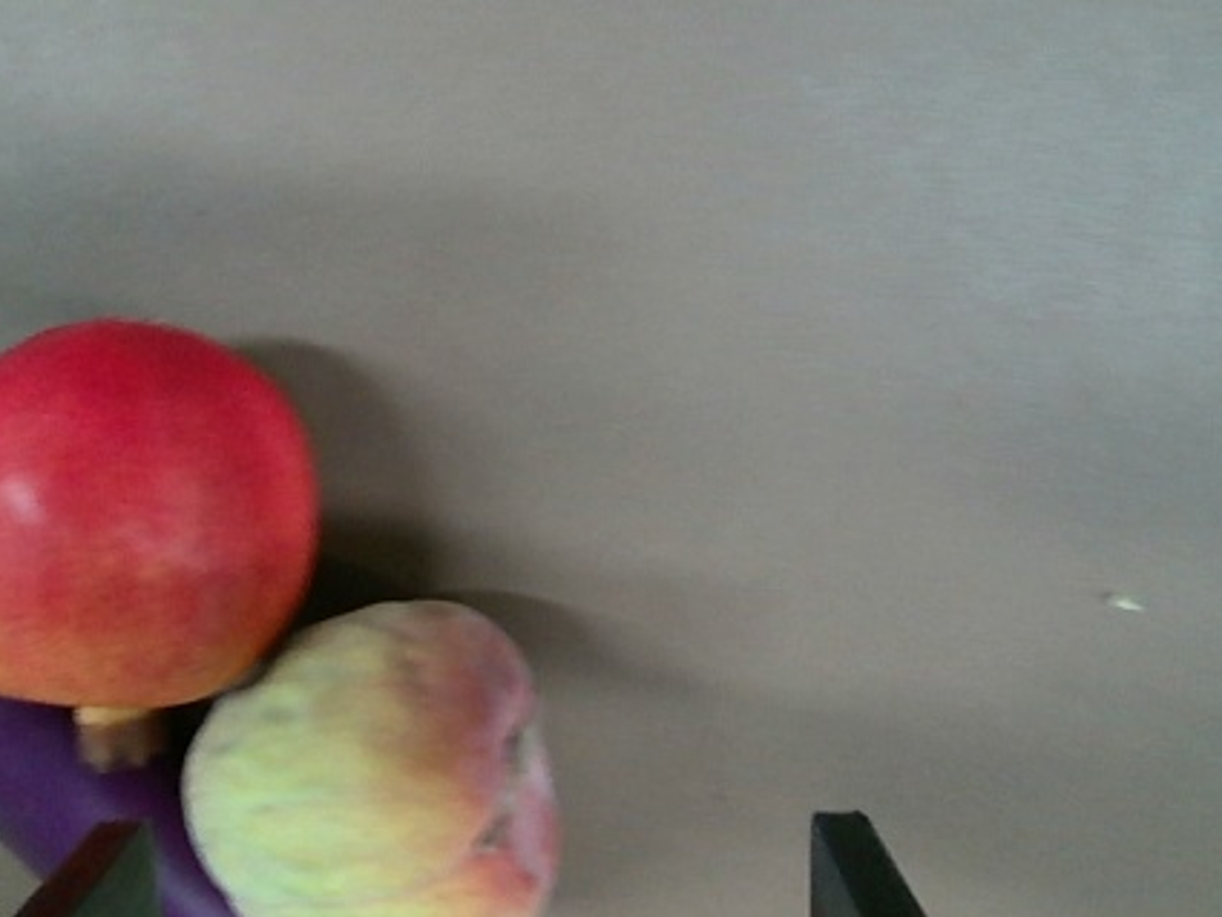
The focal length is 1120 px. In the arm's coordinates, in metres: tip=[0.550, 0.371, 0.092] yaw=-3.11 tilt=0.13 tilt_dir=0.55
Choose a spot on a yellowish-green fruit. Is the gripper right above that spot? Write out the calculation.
Yellowish-green fruit: at (375, 789)
Where the gripper would land: (537, 679)
Offset right in the picture ≈ -0.025 m
Offset up in the picture ≈ -0.007 m
Picture right, in the arm's axes = (cos(yaw), sin(yaw)) = (cos(-3.11), sin(-3.11)) = (-1.000, -0.032)
Picture up, in the arm's axes = (-sin(yaw), cos(yaw)) = (0.032, -1.000)
Move = offset right × picture right + offset up × picture up = -0.025 × (-1.000, -0.032) + (-0.007) × (0.032, -1.000) = (0.025, 0.008) m
Target = tip + move = (0.550, 0.371) + (0.025, 0.008) = (0.575, 0.379) m
Distance to move = √(0.025² + 0.008²) = 0.026 m
Lined up (within 0.02 m)? 0.026 ≥ 0.02, so no
